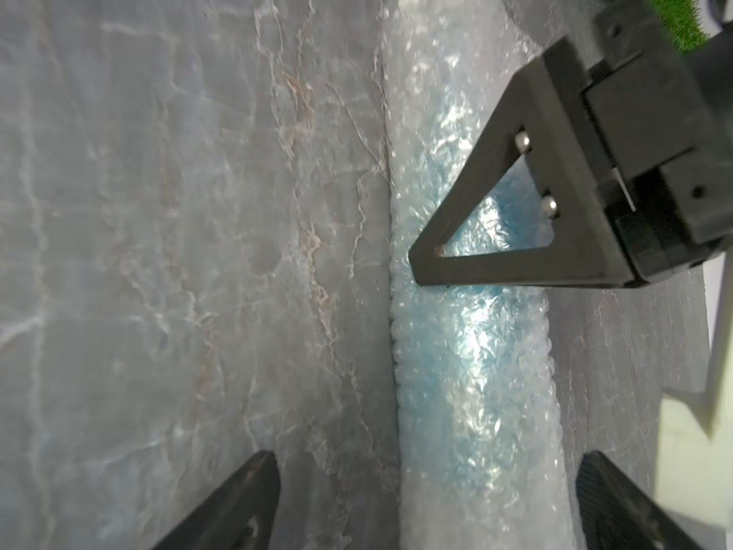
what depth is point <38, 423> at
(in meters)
around 0.125 meters
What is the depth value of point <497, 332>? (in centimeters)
around 14.3 centimeters
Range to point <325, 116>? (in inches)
around 7.1 inches
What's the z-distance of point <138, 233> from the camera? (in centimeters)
around 14.2 centimeters
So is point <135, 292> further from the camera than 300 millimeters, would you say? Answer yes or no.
no
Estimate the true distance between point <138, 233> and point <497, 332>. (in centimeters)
around 14.1 centimeters
